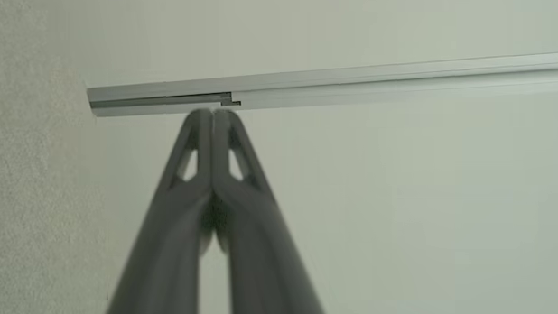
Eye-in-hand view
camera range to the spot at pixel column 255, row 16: 683 mm
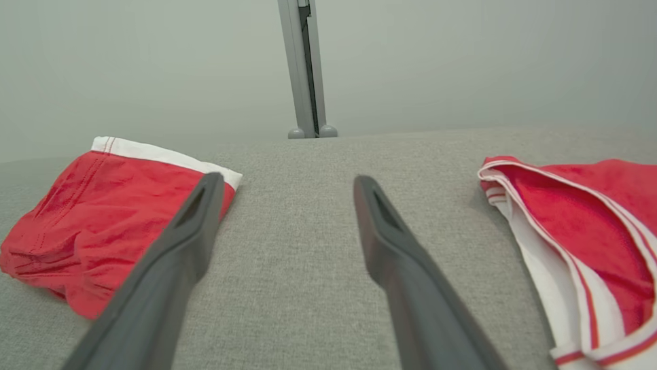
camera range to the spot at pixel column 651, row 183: 249 mm
